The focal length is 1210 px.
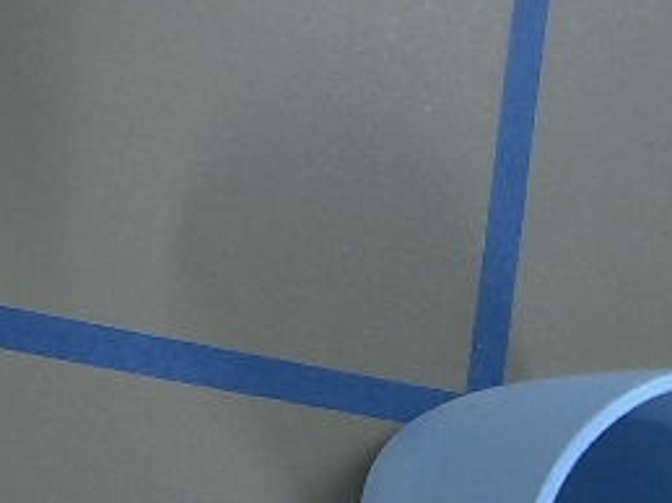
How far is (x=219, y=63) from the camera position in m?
0.30

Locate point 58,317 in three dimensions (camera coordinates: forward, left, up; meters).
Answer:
(0.284, 0.066, -0.016)

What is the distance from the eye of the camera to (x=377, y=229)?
1.023ft

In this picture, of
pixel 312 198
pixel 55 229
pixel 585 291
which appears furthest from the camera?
pixel 585 291

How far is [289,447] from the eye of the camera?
30.0 centimetres

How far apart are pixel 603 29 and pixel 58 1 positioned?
5.81 inches

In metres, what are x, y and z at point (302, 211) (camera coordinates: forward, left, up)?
(0.306, 0.009, 0.010)

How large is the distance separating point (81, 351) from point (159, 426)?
2.6 cm

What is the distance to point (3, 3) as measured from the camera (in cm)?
28.5

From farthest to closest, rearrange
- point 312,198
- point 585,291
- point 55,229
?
point 585,291 → point 312,198 → point 55,229

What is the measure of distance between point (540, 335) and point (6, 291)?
138 mm

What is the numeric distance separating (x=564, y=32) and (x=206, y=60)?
10.0 centimetres

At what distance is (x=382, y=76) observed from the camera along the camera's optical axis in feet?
1.03

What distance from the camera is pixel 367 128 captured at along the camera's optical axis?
313 mm

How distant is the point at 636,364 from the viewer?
33.2 centimetres

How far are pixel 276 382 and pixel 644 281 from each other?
105mm

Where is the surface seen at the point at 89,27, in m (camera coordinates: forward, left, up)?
(0.292, 0.061, 0.055)

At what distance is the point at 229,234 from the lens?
299 mm

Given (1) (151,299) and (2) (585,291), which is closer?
(1) (151,299)

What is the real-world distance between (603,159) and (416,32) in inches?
2.42

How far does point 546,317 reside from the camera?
0.33m

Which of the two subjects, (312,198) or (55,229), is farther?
(312,198)

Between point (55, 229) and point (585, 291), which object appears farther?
point (585, 291)
